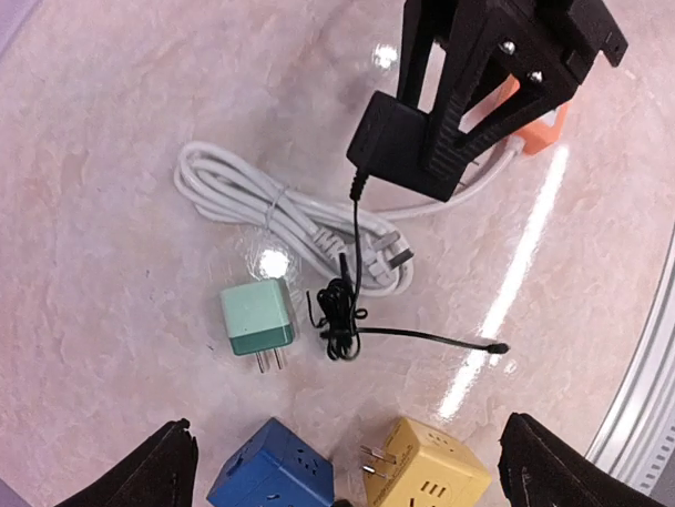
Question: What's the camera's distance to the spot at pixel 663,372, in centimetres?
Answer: about 27.3 cm

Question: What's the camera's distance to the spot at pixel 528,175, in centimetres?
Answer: about 28.1 cm

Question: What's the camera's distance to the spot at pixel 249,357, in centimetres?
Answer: about 26.8 cm

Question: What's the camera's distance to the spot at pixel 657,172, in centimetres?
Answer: about 28.5 cm

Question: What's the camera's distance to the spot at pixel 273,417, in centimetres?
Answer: about 26.4 cm

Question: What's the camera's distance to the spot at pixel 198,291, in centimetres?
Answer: about 27.0 cm

